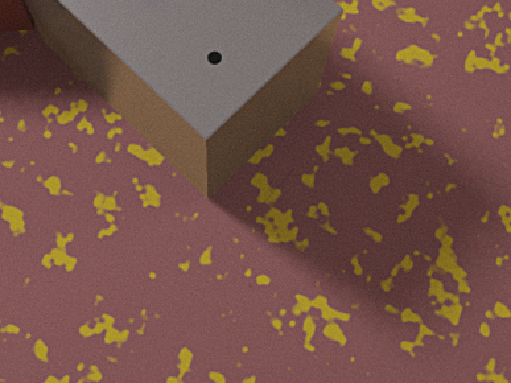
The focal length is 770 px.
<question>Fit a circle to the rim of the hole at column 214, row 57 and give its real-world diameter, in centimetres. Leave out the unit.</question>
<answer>0.4</answer>
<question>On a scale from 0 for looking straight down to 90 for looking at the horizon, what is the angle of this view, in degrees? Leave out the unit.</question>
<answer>15</answer>
